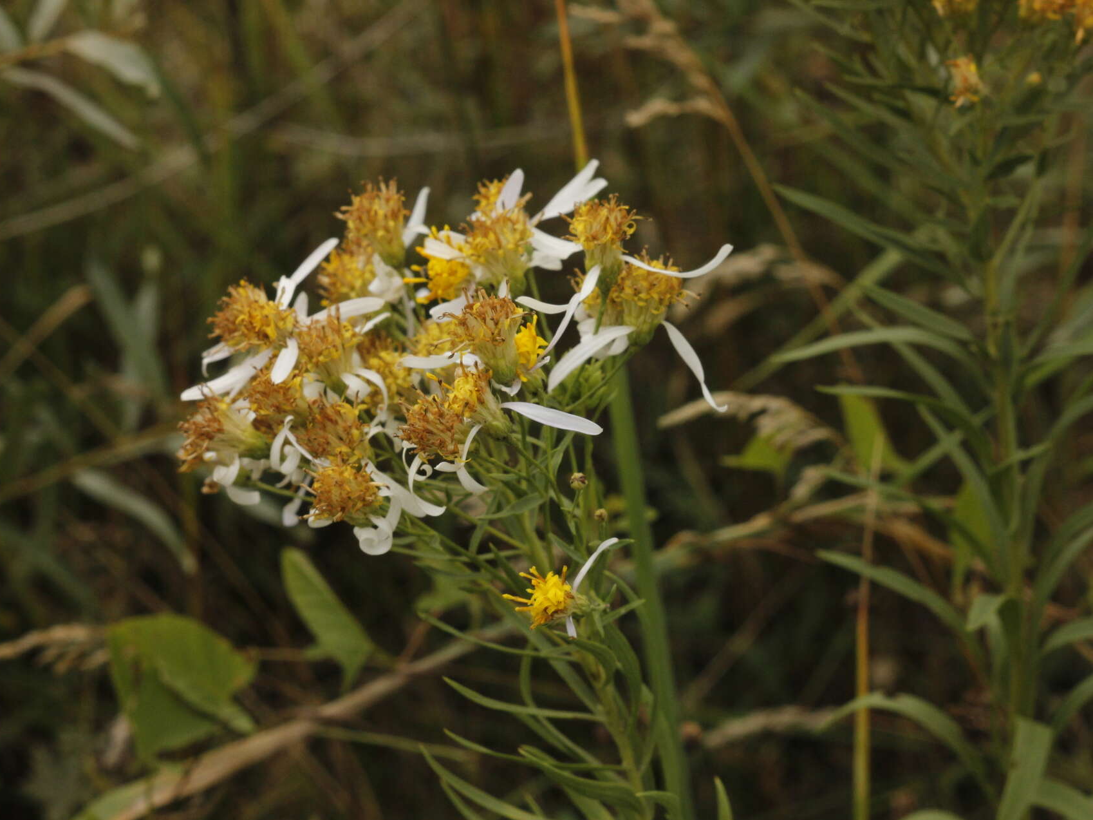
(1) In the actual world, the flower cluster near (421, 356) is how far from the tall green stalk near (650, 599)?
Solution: 0.055 m
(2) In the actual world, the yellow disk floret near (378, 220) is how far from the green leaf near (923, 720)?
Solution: 0.101 m
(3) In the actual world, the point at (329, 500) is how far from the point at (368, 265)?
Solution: 0.037 m
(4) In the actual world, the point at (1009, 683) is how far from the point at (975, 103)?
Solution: 0.081 m
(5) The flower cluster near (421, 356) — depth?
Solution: 0.191 m
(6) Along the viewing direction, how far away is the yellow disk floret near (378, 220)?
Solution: 0.202 m
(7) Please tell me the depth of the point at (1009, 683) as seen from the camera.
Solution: 0.230 m
